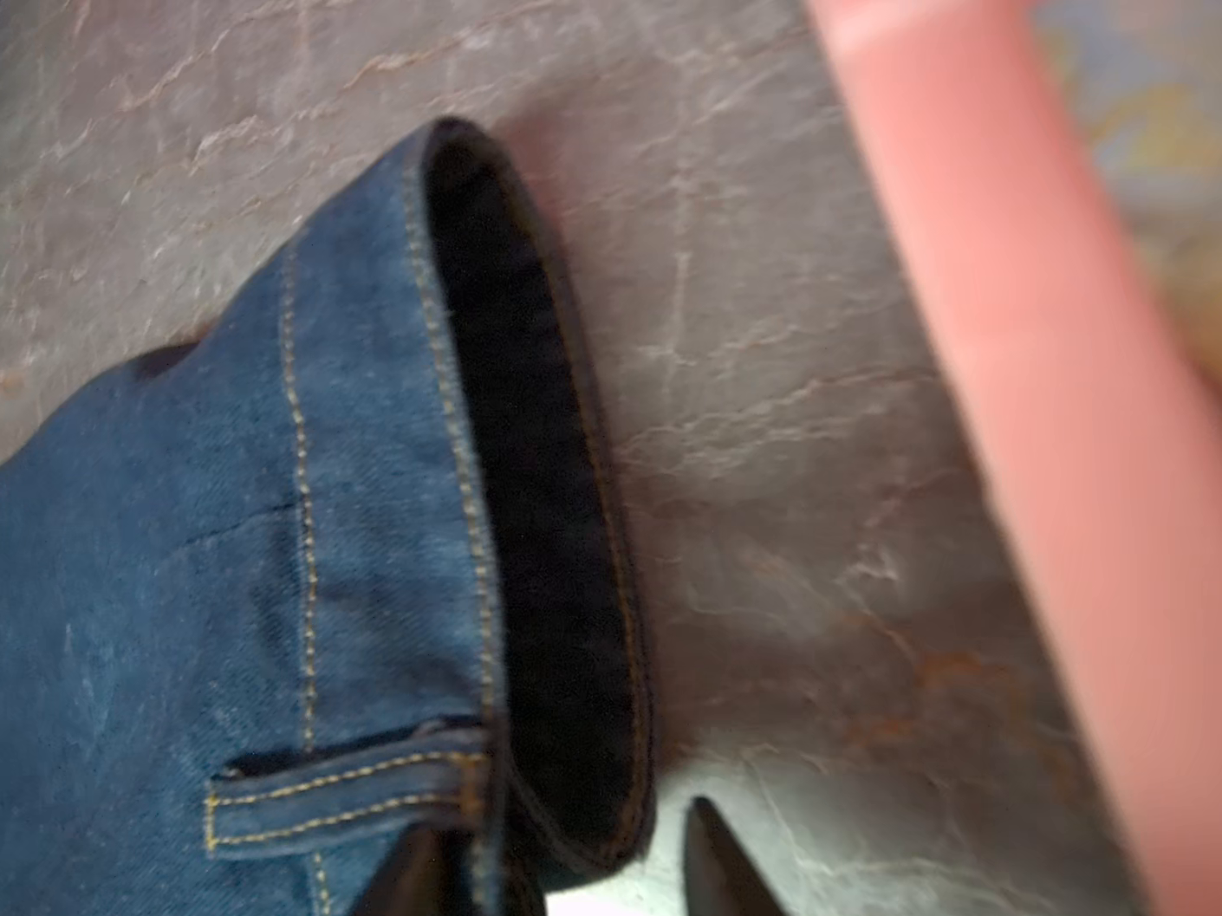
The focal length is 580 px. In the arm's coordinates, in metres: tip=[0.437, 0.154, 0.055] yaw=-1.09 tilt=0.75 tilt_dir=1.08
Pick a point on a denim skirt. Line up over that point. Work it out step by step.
Denim skirt: at (138, 585)
Going straight down, the gripper lands at: (558, 841)
Error right in the picture ≈ -0.145 m
Error up in the picture ≈ 0.038 m
Picture right, in the arm's axes = (cos(yaw), sin(yaw)) = (cos(-1.09), sin(-1.09)) = (0.462, -0.887)
Picture up, in the arm's axes = (-sin(yaw), cos(yaw)) = (0.887, 0.462)
Move = error right × picture right + error up × picture up = -0.145 × (0.462, -0.887) + 0.038 × (0.887, 0.462) = (-0.033, 0.146) m
New position = tip + move = (0.437, 0.154) + (-0.033, 0.146) = (0.404, 0.300) m
Distance to move = √((-0.033)² + 0.146²) = 0.150 m
Lined up already (within 0.02 m)? 0.150 ≥ 0.02, so no
